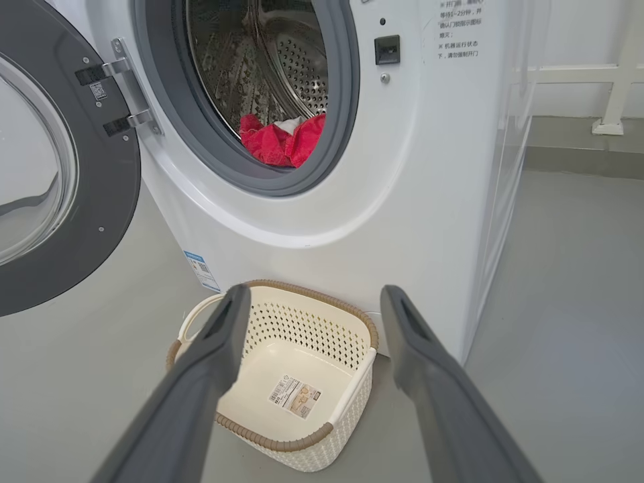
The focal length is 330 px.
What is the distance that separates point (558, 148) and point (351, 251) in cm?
85.8

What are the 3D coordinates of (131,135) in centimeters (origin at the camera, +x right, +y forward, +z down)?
(-29.9, 51.4, -16.7)

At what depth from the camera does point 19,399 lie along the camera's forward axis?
63.3cm

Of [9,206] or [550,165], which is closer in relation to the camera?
[9,206]

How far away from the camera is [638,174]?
0.890 m

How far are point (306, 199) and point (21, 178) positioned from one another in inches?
15.67

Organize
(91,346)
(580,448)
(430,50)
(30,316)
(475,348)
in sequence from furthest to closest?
(30,316)
(91,346)
(475,348)
(580,448)
(430,50)

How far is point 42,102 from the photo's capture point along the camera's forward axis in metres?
0.421

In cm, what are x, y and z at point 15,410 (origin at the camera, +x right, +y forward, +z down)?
(-64.4, 61.1, 35.3)

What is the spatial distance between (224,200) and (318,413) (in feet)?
1.269

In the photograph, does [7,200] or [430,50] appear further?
[7,200]

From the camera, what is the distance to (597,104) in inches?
41.03

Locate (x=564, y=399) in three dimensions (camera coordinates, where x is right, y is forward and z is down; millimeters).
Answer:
(358, 477, 233)

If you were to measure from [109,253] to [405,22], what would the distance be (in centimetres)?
53.7

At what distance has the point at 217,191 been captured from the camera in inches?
22.00

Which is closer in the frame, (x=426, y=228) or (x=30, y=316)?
(x=426, y=228)

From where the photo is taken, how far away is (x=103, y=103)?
47.6 centimetres

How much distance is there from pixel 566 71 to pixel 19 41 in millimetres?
1239

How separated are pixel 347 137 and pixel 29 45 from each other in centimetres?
41.6

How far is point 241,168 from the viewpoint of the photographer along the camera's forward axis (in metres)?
0.521

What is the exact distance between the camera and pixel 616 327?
56.0 cm

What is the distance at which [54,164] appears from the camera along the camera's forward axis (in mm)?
450

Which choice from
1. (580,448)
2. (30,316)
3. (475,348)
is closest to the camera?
(580,448)
